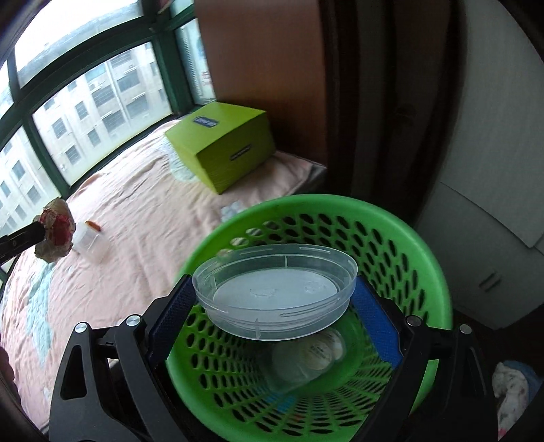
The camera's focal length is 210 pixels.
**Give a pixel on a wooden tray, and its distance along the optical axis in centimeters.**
Wooden tray not visible

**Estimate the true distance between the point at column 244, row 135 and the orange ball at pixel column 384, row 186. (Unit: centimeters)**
Not in this picture

